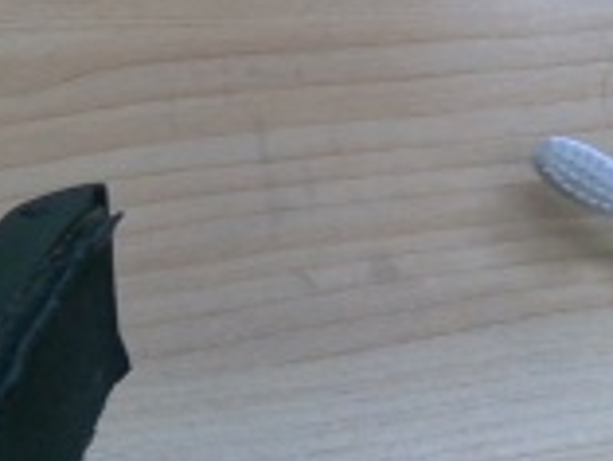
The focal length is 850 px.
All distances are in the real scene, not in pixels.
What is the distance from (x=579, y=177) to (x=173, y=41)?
9.7cm

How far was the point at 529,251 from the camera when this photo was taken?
0.178m

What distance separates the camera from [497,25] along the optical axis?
0.212 meters

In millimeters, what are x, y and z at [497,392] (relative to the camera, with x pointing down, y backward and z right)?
(30, -162, 36)

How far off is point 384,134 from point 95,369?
0.111 m

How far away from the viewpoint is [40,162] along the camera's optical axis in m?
0.178

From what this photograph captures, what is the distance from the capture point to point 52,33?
0.196 m

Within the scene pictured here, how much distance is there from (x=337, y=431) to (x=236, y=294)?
0.033m

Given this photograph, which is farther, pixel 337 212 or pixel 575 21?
pixel 575 21

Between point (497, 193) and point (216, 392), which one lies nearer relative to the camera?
point (216, 392)

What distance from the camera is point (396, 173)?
185 mm

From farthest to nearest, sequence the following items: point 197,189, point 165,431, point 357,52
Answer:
point 357,52 → point 197,189 → point 165,431

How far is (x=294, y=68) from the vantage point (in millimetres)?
198

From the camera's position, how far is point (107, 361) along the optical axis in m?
0.098

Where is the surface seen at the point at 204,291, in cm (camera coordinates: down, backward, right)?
(1.2, -16.6, -2.0)

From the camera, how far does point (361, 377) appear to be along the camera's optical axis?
16.0 centimetres

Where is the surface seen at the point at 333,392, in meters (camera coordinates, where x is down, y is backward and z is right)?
(0.030, -0.158, 0.005)

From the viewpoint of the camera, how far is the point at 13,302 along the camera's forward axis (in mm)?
74

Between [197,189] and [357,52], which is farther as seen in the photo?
[357,52]

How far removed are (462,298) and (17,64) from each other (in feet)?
0.366

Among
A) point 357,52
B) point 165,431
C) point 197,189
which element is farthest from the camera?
point 357,52

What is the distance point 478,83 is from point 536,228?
4.1cm
